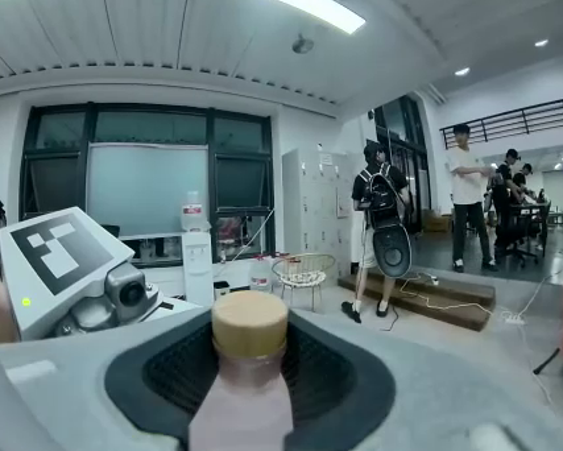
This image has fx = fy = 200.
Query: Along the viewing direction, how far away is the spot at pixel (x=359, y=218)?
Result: 2.792 m
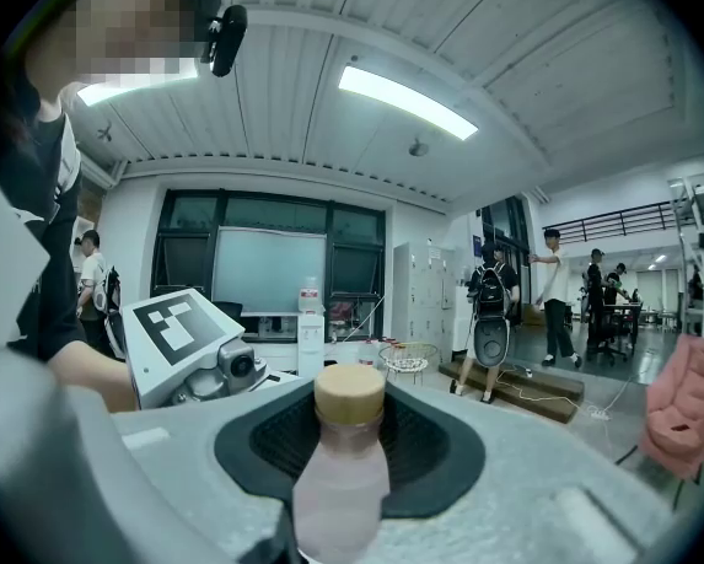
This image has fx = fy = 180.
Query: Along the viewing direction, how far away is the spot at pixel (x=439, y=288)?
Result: 2.458 m
